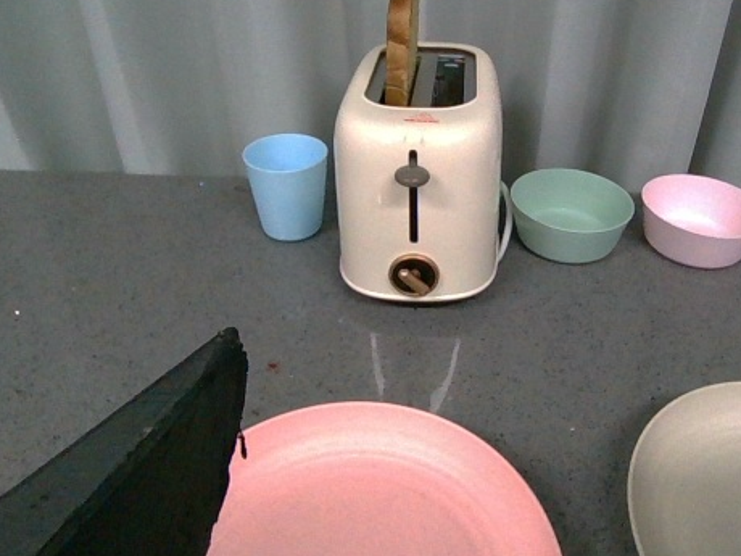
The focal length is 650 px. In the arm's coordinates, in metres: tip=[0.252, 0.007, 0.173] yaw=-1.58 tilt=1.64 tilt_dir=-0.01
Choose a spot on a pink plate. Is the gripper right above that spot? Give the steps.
Pink plate: pixel (385, 508)
Spot straight below the gripper: below the image
Offset right in the image ≈ -0.041 m
Offset up in the image ≈ 0.190 m
Image right, in the arm's axes = (cos(yaw), sin(yaw)) = (cos(-1.58), sin(-1.58)) = (-0.009, -1.000)
Image up, in the arm's axes = (-sin(yaw), cos(yaw)) = (1.000, -0.009)
Move = offset right × image right + offset up × image up = -0.041 × (-0.009, -1.000) + 0.190 × (1.000, -0.009) = (0.190, 0.039) m
Target = tip + move = (0.252, 0.007) + (0.190, 0.039) = (0.442, 0.046) m
Length of the move = √(0.190² + 0.039²) = 0.194 m
Lined up (within 0.02 m)? 0.194 ≥ 0.02, so no
